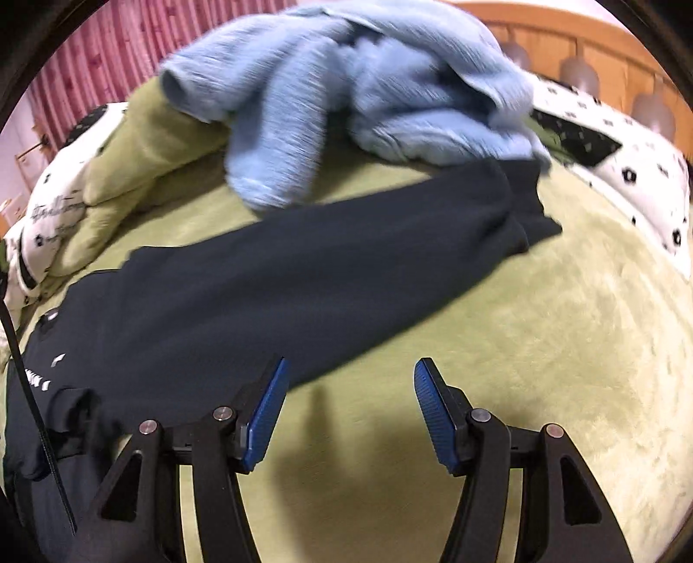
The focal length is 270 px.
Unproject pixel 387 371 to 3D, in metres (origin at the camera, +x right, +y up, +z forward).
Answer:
(0.021, -0.045, 0.152)

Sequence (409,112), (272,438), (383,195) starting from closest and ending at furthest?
(272,438), (383,195), (409,112)

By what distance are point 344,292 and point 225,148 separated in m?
0.378

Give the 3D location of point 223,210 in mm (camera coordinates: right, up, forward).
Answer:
(-171, 111, 312)

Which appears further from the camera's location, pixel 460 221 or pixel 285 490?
pixel 460 221

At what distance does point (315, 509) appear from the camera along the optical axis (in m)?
0.106

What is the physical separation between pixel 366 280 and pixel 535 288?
13.0cm

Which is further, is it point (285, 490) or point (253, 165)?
point (253, 165)

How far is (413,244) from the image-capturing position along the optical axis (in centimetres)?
18.2

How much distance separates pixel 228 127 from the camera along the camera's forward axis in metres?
0.302

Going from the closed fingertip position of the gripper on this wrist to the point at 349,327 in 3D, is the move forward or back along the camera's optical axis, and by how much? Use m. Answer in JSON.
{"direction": "forward", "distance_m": 0.031}

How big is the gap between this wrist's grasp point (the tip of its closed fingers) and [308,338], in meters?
0.042

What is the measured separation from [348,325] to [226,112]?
0.850 feet

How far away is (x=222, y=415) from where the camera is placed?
0.072m

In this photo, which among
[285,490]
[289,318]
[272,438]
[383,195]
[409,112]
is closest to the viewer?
[285,490]

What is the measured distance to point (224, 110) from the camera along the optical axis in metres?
0.207

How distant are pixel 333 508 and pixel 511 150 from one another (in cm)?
32.8

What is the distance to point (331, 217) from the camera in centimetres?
22.1

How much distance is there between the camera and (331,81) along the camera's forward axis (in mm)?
213

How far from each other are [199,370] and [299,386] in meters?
0.074

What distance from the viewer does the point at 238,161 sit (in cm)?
26.5

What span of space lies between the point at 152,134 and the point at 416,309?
0.419 meters

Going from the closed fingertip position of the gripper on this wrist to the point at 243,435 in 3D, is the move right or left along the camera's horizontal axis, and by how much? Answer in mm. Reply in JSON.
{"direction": "left", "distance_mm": 34}

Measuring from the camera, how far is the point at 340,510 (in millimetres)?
104

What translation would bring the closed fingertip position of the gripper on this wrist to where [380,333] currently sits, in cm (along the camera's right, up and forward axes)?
(1.6, 1.3, 3.2)

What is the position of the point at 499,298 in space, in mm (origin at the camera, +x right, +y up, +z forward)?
(104, -3, 169)
